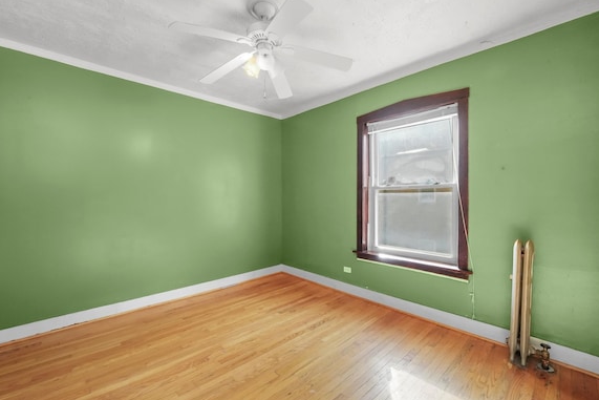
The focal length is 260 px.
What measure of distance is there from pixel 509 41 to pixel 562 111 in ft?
2.50

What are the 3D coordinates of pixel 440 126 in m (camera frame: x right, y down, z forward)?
(1.50, -0.79, 2.79)

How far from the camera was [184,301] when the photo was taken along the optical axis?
3.23 metres

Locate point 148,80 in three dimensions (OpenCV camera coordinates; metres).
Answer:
(-1.83, -1.45, 3.06)

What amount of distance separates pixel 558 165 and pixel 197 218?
376cm

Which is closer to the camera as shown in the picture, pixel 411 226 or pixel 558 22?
pixel 558 22

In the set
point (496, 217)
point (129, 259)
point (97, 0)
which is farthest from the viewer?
point (129, 259)

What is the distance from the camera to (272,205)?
441 cm

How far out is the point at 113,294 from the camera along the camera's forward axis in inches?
112

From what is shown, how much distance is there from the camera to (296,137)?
4.25m

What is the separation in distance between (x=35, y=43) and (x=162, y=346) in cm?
300

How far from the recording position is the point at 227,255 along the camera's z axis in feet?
12.6

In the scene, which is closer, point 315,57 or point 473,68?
point 315,57

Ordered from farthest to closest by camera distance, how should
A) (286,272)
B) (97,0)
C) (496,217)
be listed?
1. (286,272)
2. (496,217)
3. (97,0)

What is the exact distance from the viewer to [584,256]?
200cm

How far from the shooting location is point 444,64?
265cm

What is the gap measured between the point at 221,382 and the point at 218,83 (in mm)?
3094

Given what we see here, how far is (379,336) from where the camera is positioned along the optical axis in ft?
8.12

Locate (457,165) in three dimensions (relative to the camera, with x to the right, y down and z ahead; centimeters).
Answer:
(157, -35, 260)

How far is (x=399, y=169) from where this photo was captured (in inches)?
124

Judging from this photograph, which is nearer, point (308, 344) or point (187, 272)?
point (308, 344)

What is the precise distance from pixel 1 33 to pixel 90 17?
0.94 metres

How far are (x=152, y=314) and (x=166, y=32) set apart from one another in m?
2.86
